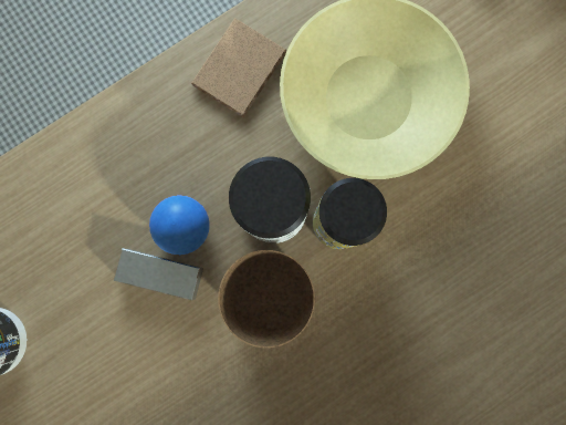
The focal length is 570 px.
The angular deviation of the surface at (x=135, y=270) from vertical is 90 deg.
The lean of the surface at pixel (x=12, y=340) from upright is 0 deg.
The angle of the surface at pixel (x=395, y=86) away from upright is 90 deg.
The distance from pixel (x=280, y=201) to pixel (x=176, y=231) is 0.118 m.
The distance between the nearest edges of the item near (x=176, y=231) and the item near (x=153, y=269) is 0.007 m.
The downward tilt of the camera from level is 85 deg.
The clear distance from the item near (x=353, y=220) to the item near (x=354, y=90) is 0.015 m.
